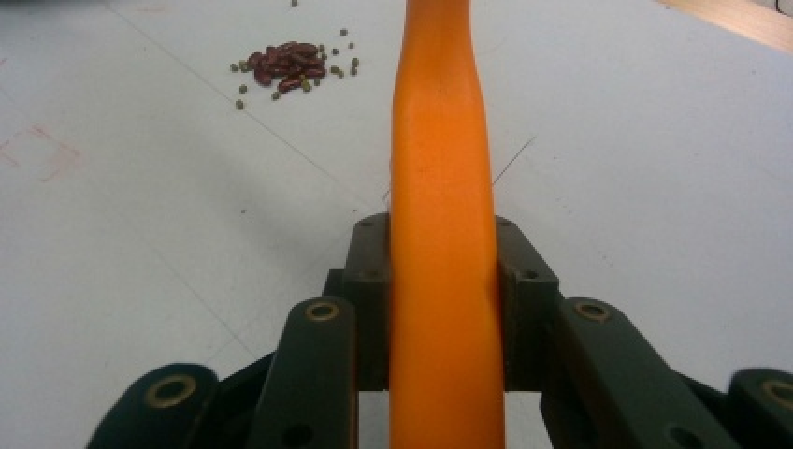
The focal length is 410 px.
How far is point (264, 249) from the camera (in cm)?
20.6
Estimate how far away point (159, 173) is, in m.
0.227
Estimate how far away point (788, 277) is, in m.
0.206
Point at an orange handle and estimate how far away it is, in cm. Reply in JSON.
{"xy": [447, 373], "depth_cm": 7.6}
